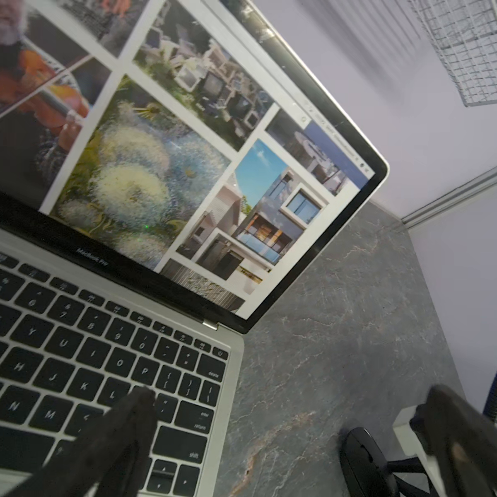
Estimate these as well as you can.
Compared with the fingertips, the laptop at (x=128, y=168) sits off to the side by 110 millimeters left.
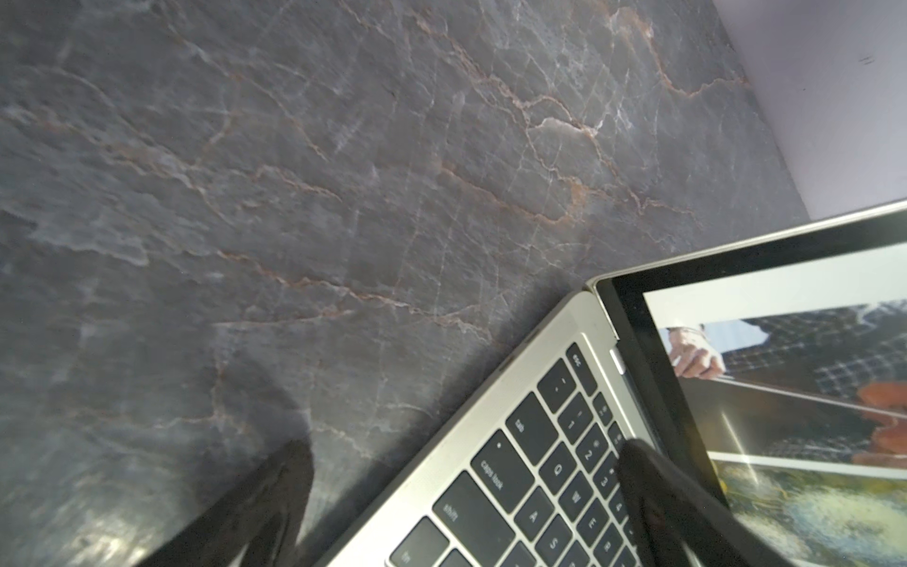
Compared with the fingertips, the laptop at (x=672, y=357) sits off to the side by 93 millimeters right.
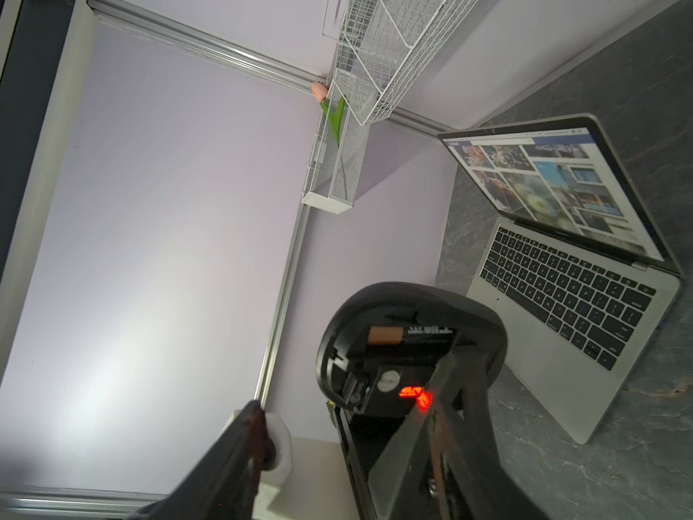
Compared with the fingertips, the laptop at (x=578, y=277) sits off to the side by 319 millimeters right.
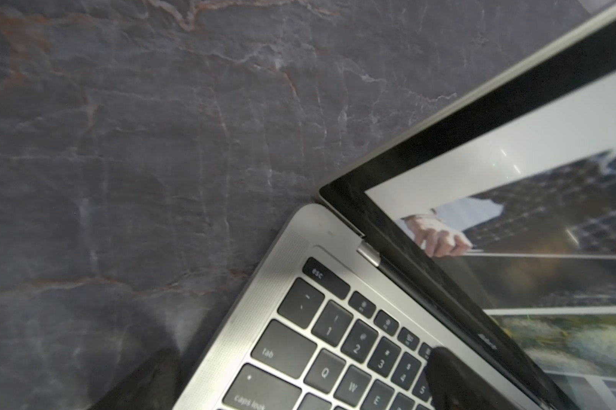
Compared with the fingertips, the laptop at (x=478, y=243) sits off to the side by 67 millimeters right.
